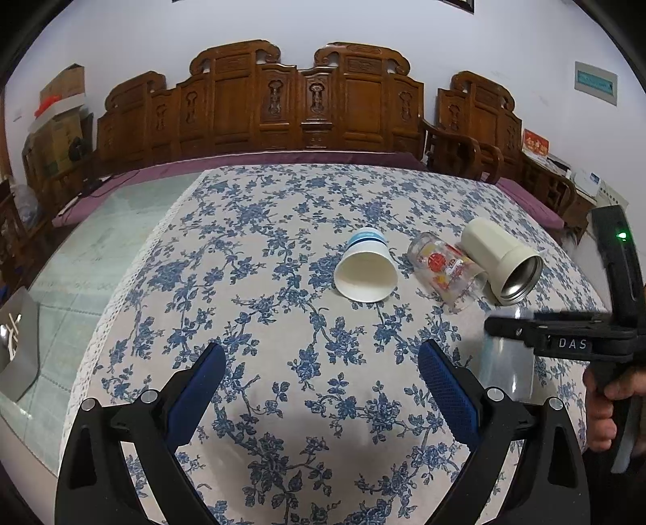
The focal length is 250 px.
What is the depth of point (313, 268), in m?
0.336
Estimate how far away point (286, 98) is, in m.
1.061
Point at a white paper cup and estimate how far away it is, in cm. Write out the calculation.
Position in the image: (366, 270)
Endpoints: (343, 254), (397, 280)
Size in pixels = sqrt((397 - 343)^2 + (280 - 254)^2) = 60 px
Real size: about 6.7 cm
Depth = focal length * real size / size in pixels = 250 * 6.7 / 60 = 27.9 cm
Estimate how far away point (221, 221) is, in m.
0.419
